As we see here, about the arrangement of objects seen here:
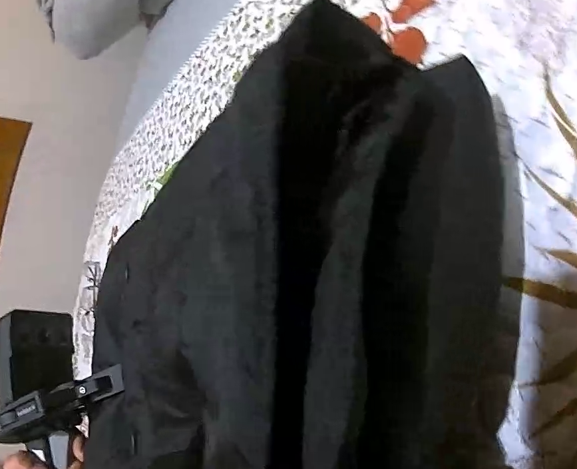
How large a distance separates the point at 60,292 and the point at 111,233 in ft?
2.820

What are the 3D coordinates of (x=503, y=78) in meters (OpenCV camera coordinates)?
(0.070, -0.055, 0.116)

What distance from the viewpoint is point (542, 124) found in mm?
99

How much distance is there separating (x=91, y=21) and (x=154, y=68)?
34.3 cm

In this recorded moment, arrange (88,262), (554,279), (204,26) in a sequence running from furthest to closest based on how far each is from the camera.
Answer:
(88,262) > (204,26) > (554,279)

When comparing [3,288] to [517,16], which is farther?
[3,288]

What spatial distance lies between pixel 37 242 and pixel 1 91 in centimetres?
67.8

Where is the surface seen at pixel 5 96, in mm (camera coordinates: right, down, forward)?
(-1146, -625, 1310)

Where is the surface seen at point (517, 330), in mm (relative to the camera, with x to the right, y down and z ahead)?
(63, 24, 97)

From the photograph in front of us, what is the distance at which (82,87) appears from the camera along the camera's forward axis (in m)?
1.500

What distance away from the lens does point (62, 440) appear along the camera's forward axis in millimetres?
286

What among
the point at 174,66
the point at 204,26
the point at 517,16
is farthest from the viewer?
the point at 174,66

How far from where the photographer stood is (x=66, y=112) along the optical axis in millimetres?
1454

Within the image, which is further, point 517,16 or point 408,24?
point 408,24

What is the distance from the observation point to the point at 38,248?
1.336 m

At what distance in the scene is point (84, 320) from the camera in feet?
2.465

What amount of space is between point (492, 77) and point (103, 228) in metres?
0.832

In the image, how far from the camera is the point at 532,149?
0.333ft

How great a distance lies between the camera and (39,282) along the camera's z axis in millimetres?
1319

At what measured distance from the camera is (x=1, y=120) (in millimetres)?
1297

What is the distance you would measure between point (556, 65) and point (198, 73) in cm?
45.2

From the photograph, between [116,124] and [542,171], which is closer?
[542,171]

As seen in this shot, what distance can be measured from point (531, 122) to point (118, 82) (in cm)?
181.6
